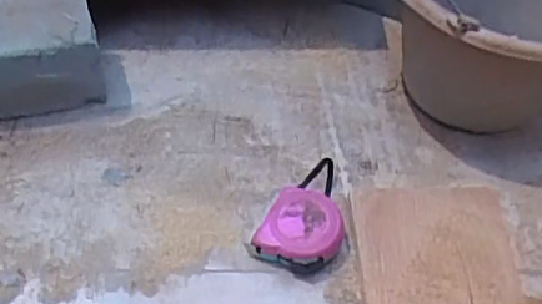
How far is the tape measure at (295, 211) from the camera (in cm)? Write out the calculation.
Endpoints: (319, 160), (319, 270)
Actual size ≈ 11.0 cm
Size in pixels = 270 − 160 = 110 px
Focal length ≈ 700 px
Distance = focal length × actual size ÷ size in pixels = 700 × 11.0 ÷ 110 = 70.0 cm
